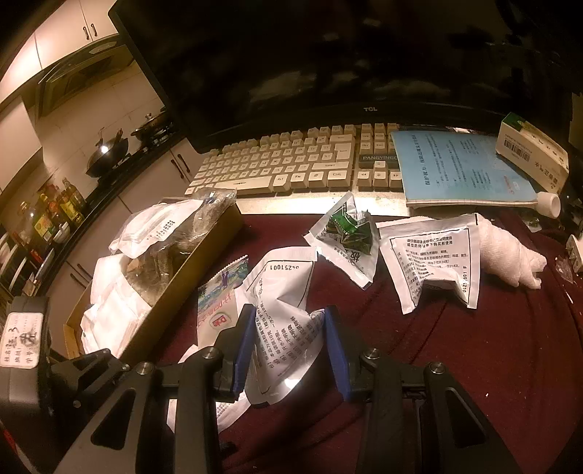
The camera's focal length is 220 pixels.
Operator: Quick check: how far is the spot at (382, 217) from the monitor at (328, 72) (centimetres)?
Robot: 20.9 centimeters.
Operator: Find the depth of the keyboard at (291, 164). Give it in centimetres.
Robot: 28.6 centimeters.
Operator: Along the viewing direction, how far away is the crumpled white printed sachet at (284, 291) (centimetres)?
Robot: 10.4 centimeters.
